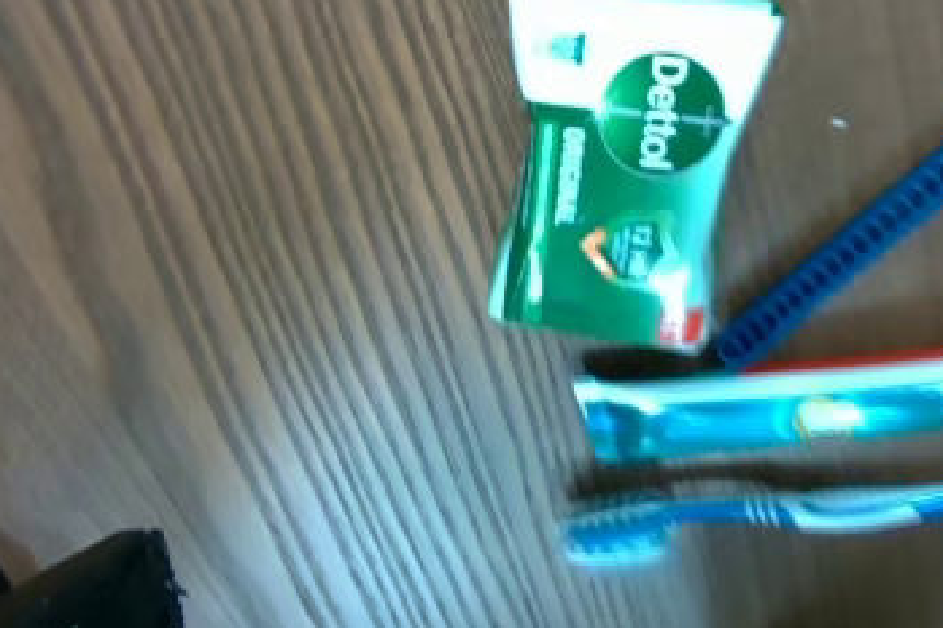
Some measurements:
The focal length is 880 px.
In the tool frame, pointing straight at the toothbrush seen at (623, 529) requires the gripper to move down.
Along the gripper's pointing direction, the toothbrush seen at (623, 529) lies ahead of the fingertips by 13.6cm.
